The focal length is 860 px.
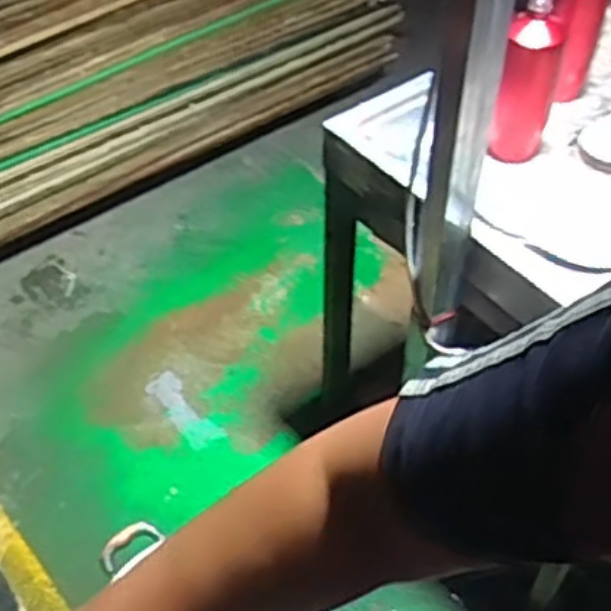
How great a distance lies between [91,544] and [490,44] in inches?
41.83

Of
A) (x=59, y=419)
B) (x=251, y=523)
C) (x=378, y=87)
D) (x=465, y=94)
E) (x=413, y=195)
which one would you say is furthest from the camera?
(x=378, y=87)

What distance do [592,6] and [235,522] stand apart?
0.946 metres

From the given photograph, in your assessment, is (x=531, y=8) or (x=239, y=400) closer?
(x=531, y=8)

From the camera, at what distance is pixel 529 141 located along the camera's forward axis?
44.79 inches

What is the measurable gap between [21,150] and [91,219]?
256mm

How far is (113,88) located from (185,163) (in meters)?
0.277

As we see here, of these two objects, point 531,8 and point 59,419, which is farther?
point 59,419

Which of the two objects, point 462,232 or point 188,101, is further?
point 188,101

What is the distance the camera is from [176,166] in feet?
6.753

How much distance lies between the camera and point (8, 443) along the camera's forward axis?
1.618 m

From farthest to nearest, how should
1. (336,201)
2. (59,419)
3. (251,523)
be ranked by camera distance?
1. (59,419)
2. (336,201)
3. (251,523)

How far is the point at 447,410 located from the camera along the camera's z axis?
14.04 inches

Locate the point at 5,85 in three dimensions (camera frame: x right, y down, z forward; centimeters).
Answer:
(-56.8, -41.4, 167.0)

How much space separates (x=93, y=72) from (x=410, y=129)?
0.872 m

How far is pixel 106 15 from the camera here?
171.3cm

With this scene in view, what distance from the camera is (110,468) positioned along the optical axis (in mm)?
1559

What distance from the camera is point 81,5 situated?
1.657m

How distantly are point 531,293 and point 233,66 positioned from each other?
1.258 metres

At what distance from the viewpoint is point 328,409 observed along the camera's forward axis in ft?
5.084

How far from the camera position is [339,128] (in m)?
1.161

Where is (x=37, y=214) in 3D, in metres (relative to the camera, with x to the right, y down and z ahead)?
(-0.568, -0.191, 1.853)

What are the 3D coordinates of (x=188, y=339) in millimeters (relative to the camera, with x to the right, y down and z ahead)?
(-244, 71, 1804)
